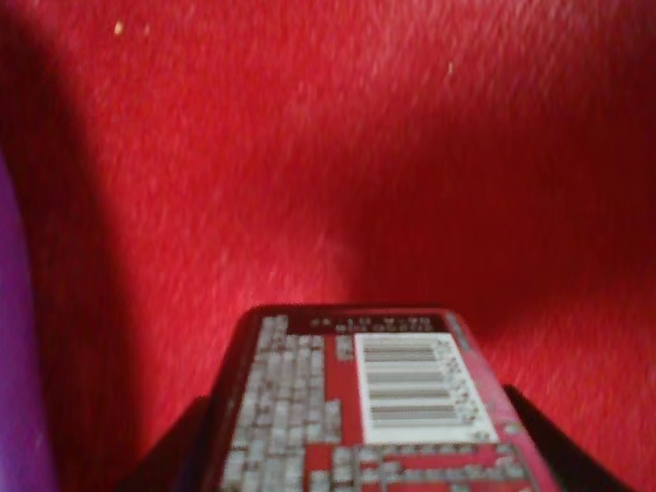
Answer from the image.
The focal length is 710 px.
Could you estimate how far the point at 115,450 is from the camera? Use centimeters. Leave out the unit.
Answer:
17.7
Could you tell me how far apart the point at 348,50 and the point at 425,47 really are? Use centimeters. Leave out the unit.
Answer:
1.7
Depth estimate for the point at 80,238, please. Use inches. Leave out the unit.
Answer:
6.6
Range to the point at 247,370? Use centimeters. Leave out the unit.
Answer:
10.2
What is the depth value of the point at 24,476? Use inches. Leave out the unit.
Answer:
5.7
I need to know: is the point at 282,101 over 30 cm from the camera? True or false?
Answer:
false
